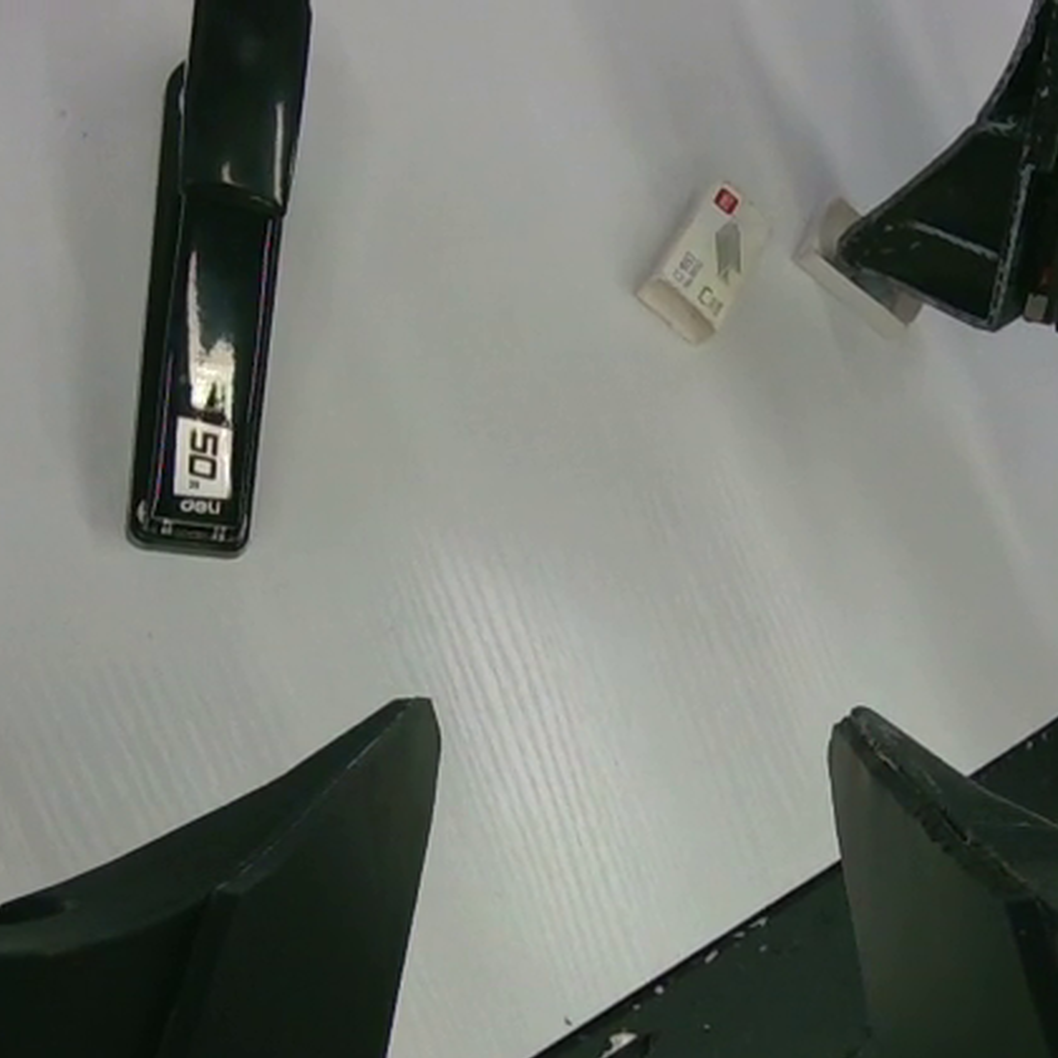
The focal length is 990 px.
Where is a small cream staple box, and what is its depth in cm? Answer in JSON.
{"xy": [701, 275], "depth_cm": 35.3}
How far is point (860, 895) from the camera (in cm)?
13.1
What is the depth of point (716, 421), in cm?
37.0
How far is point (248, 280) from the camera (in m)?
0.248
